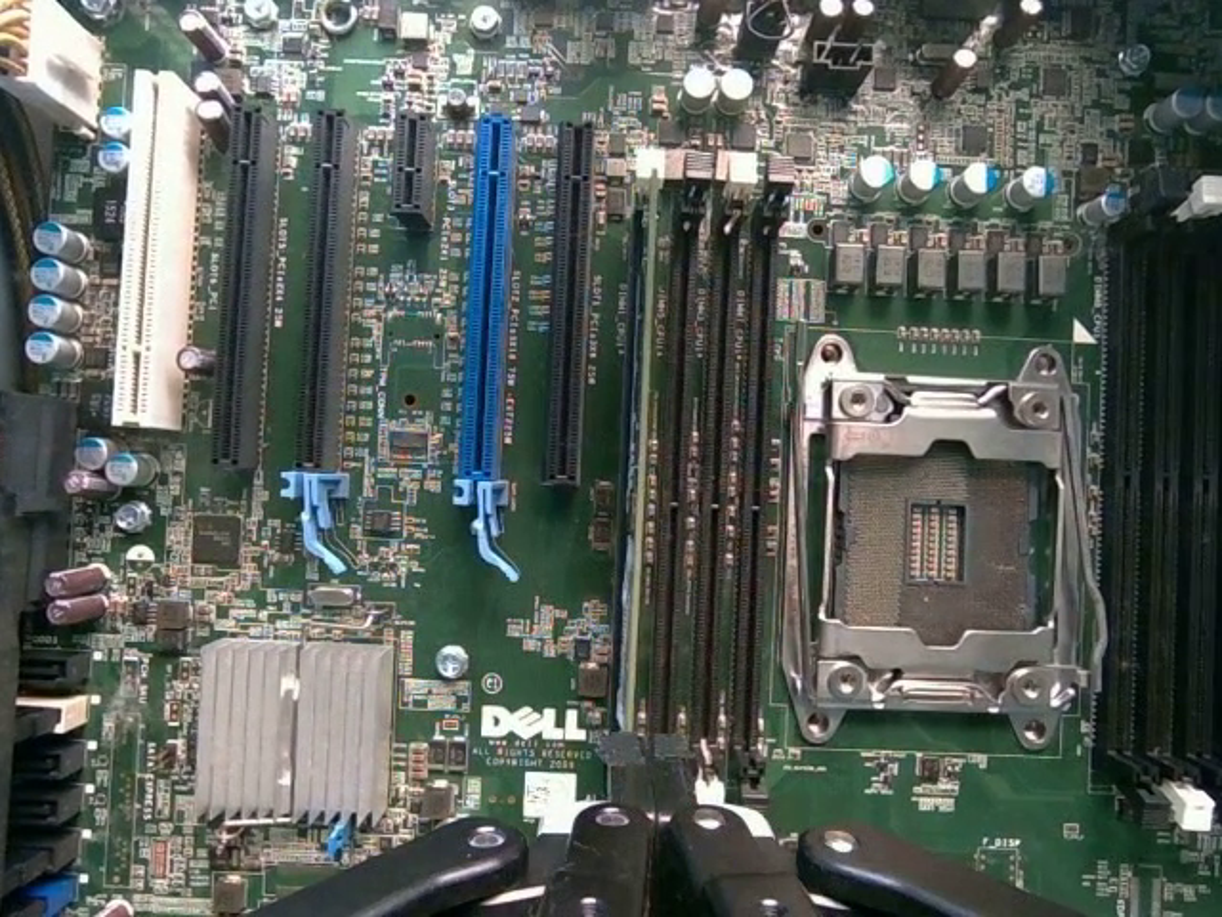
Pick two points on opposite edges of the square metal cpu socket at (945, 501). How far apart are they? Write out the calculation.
Real span ≈ 8.3 cm
Edges: (940, 711), (949, 378)
Span in the image = √((949 - 940)² + (711 - 378)²) = 333 px
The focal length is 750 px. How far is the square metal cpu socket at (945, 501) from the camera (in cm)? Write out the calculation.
Depth = focal length × real span / span in the image = 750 × 8.3 / 333 = 18.7 cm
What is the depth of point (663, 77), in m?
0.196
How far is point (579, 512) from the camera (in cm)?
19.2
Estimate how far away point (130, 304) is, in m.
0.178
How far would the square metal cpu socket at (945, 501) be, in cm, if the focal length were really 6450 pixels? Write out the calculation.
Depth = focal length × real span / span in the image = 6450 × 8.3 / 333 = 160.8 cm
